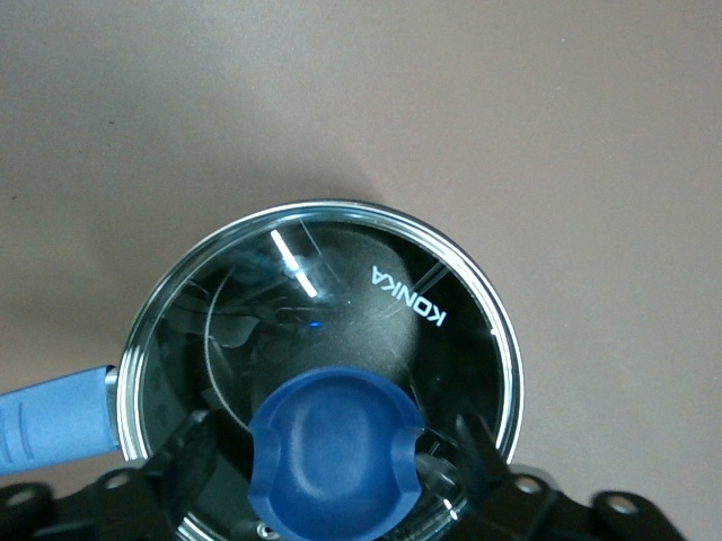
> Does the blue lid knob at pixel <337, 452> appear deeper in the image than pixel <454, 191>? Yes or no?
No
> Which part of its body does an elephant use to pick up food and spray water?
An elephant uses its trunk.
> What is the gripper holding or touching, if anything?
Its two black fingers are on either side of the knob on the pan's lid, but it isn't clear whether they are touching it.
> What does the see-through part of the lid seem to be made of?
It seems to be made of clear glass.
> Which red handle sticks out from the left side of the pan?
The handle on the left side is light blue, not red.
